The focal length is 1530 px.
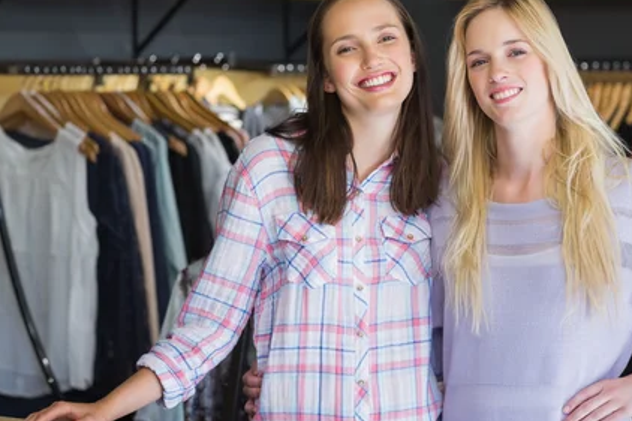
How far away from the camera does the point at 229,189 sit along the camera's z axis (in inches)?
100

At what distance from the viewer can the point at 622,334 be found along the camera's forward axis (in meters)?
2.48

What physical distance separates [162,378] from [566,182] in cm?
72

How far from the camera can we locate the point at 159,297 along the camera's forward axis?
4.71 meters

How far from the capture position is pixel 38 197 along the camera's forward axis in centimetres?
467

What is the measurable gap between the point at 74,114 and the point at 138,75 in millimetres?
576

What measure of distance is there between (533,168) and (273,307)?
0.49 metres

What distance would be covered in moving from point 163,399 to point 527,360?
1.88ft

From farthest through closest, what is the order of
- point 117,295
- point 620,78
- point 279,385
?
point 620,78
point 117,295
point 279,385

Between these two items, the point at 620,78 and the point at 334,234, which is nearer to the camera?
the point at 334,234

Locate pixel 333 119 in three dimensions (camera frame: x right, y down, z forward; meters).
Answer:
(0.03, -0.16, 2.60)

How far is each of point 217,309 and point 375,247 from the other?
274mm

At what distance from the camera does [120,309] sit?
4.58 meters

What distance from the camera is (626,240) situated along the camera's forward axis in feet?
8.09

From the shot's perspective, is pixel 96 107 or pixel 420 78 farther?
pixel 96 107

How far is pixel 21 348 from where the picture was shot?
15.5 feet

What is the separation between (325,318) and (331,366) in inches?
3.0

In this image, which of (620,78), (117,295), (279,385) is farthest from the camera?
(620,78)

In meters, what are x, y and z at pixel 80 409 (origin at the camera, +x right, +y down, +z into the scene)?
(-0.34, 0.29, 2.21)

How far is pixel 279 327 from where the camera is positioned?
2.46 m

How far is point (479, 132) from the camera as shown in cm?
261

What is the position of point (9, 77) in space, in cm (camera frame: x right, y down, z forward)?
(-102, -44, 512)
